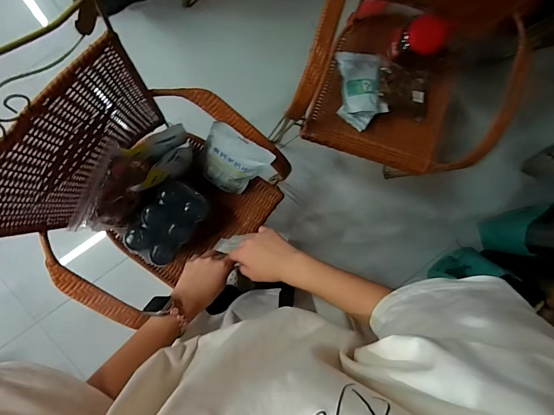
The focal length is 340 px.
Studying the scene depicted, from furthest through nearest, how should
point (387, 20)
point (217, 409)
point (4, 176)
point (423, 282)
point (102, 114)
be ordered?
point (387, 20), point (102, 114), point (4, 176), point (423, 282), point (217, 409)

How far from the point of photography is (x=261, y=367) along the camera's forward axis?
0.32m

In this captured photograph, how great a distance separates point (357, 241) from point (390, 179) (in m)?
0.32

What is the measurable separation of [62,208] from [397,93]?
0.90 meters

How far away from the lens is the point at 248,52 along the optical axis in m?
1.54

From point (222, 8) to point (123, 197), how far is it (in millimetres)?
1064

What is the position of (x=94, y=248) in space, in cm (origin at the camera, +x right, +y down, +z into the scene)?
(-70.6, 16.1, 130.6)

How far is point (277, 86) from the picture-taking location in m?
1.60

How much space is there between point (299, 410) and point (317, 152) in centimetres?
127.7

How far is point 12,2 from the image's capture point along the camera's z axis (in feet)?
4.69

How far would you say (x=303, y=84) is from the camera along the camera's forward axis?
0.83 meters

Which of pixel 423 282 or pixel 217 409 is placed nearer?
pixel 217 409

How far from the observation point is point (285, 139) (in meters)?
1.41

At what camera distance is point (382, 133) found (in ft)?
3.29

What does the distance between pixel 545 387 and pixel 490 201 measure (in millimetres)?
1510

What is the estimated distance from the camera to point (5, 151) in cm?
51.4

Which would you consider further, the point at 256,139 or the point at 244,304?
the point at 256,139

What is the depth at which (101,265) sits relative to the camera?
1313mm

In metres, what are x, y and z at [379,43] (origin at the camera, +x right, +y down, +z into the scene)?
(0.306, -0.492, 1.011)

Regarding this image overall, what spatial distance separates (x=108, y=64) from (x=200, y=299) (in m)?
0.43

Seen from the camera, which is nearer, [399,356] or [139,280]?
[399,356]

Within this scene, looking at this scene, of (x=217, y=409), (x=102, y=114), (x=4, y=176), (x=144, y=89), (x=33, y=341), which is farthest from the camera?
(x=33, y=341)

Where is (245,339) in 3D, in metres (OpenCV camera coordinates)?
(-0.033, 0.140, 0.358)
